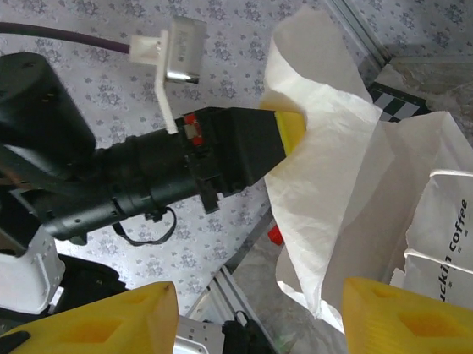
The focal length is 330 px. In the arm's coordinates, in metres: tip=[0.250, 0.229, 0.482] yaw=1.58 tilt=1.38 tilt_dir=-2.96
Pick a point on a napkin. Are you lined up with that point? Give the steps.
Napkin: pixel (322, 161)
Spot straight below the gripper: below the image
Gap right in the image ≈ -0.012 m
Gap up in the image ≈ 0.155 m
Image right, in the arm's axes = (cos(yaw), sin(yaw)) = (cos(1.58), sin(1.58)) = (-0.009, 1.000)
Image up, in the arm's axes = (-sin(yaw), cos(yaw)) = (-1.000, -0.009)
Move = gap right · image right + gap up · image up = -0.012 · (-0.009, 1.000) + 0.155 · (-1.000, -0.009) = (-0.155, -0.013) m
New position = tip + move = (0.250, 0.229) + (-0.155, -0.013) = (0.095, 0.216) m
Distance to move = √((-0.155)² + (-0.013)²) = 0.156 m
Lined up (within 0.02 m)? 0.156 ≥ 0.02, so no
